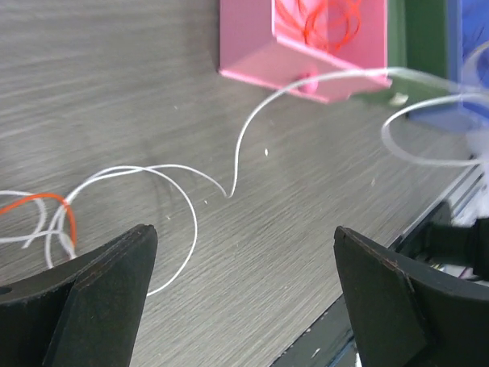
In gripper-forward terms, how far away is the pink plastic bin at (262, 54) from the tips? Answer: 5.8 inches
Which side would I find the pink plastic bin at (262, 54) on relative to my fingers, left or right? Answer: right
